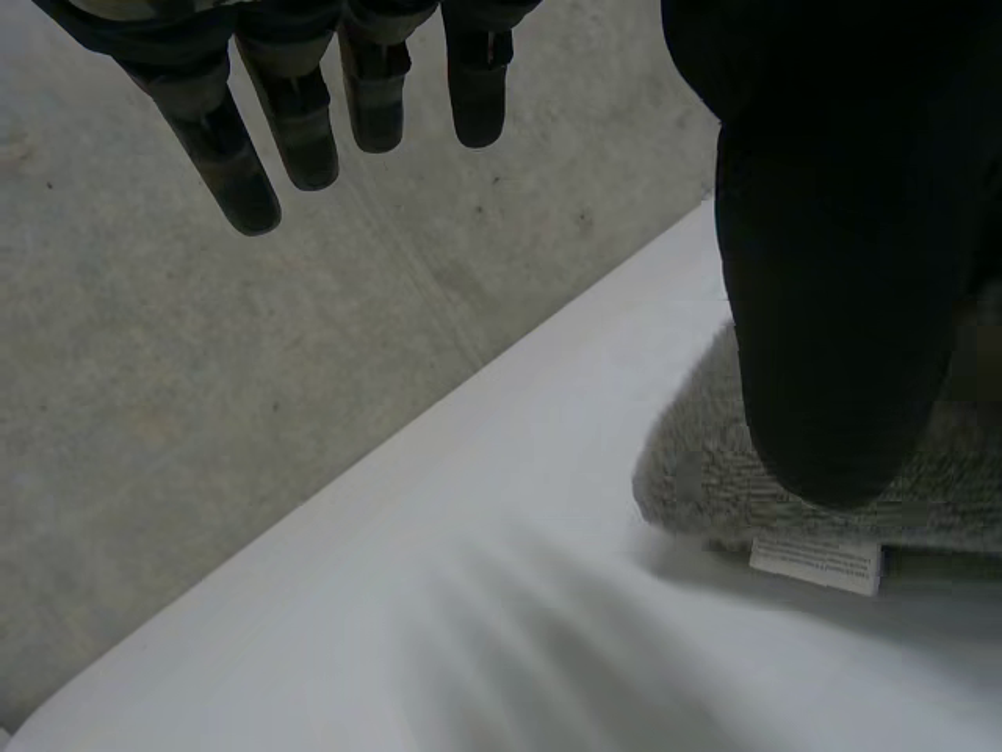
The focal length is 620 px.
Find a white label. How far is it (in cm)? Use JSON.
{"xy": [814, 561], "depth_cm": 22.0}
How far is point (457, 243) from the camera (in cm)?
69.3
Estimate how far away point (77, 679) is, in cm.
56.6
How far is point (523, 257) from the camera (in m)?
0.727
